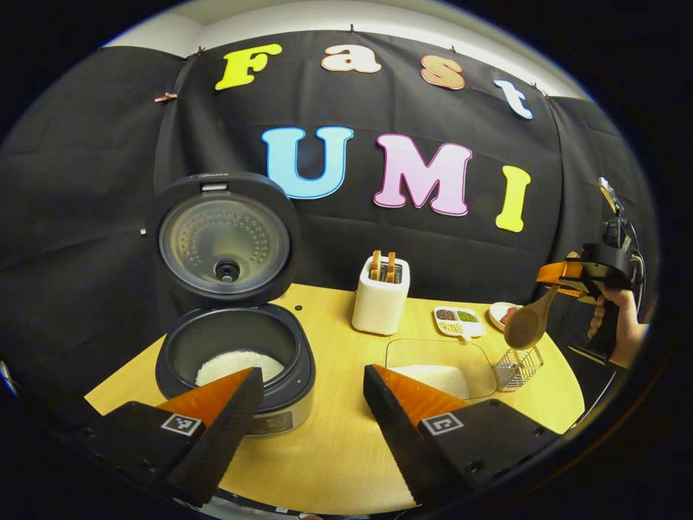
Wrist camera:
The camera is separated from the toaster at (380,302) by 532 mm.
Comparing the rice cooker at (233,361) with the point at (483,214), the nearer to the camera is the rice cooker at (233,361).
The distance between the lens and the point at (273,94) is 624 mm.
The additional distance from the camera to the point at (365,188), beyond the point at (256,248), is 415 mm.
The distance between the lens and the point at (478,362) is 448 mm.
